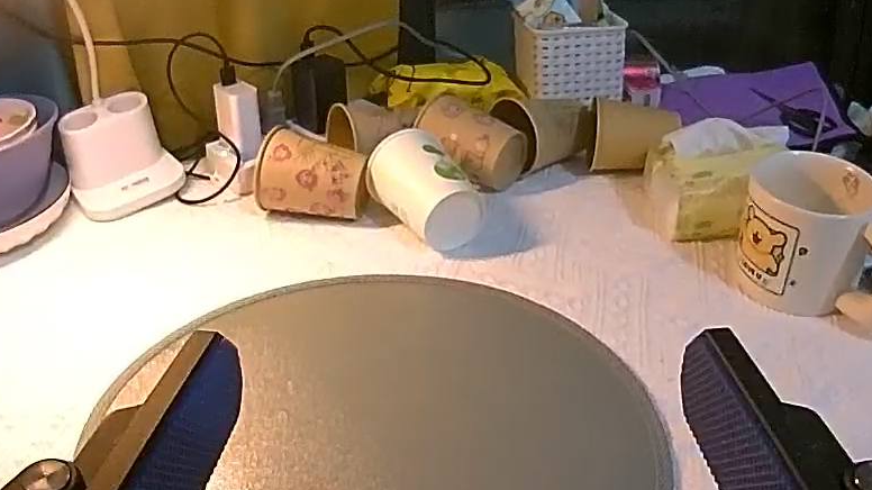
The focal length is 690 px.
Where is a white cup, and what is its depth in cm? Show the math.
Location: (416, 178)
Endpoints: (384, 140), (465, 243)
Size in pixels = √((465 - 384)² + (243 - 140)²) = 131 px
True size ≈ 10.2 cm
Distance from the camera = focal length × true size / size in pixels = 690 × 10.2 / 131 = 53.7 cm
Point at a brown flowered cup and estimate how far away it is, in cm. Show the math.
Location: (310, 178)
Endpoints: (256, 165), (364, 177)
Size in pixels = √((364 - 256)² + (177 - 165)²) = 109 px
True size ≈ 8.7 cm
Distance from the camera = focal length × true size / size in pixels = 690 × 8.7 / 109 = 55.1 cm
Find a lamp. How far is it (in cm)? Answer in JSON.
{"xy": [123, 168], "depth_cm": 57.3}
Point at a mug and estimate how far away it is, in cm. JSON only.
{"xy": [804, 233], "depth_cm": 40.2}
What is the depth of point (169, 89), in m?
0.61
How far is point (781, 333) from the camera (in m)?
0.41
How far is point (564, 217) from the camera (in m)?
0.56
